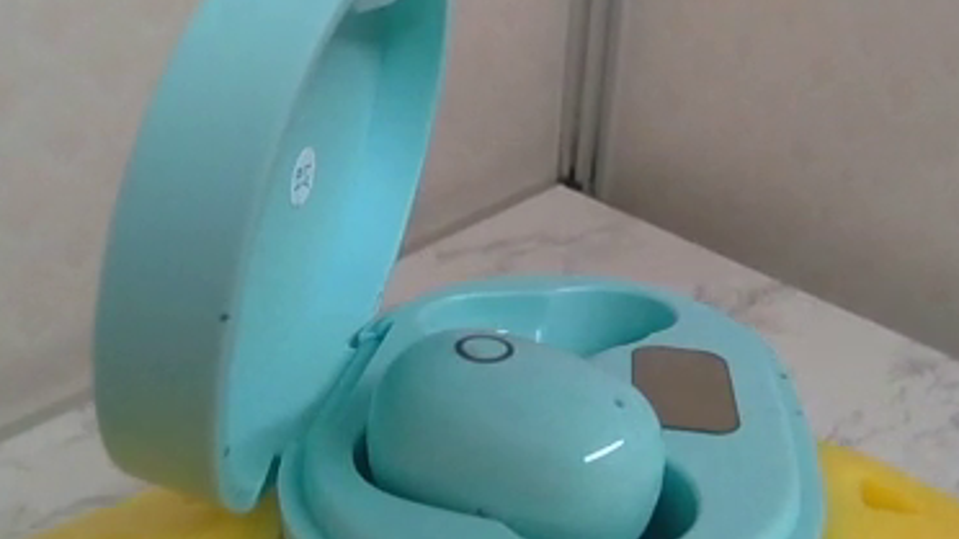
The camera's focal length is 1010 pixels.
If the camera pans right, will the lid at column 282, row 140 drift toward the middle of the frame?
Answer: No.
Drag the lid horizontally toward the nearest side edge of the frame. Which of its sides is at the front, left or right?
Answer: Left.
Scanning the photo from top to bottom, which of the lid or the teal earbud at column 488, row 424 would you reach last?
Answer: The teal earbud.
